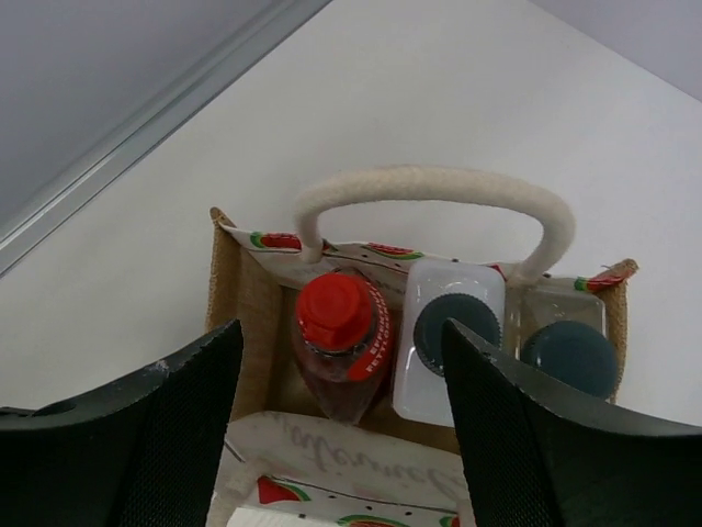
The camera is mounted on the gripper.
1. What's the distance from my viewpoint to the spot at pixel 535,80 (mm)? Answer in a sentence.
In camera coordinates, the spot at pixel 535,80 has a depth of 426 millimetres.
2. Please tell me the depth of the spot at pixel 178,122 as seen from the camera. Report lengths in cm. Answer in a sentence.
The spot at pixel 178,122 appears at a camera distance of 44.8 centimetres.
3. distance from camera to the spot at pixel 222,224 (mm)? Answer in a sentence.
Seen from the camera, the spot at pixel 222,224 lies at a depth of 221 millimetres.
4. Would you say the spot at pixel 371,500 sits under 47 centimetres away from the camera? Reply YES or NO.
YES
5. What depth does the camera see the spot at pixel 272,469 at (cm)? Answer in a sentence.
The range from the camera to the spot at pixel 272,469 is 22.1 centimetres.
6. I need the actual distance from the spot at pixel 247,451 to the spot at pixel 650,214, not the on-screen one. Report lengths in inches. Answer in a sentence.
The vector from the spot at pixel 247,451 to the spot at pixel 650,214 has a length of 15.0 inches.
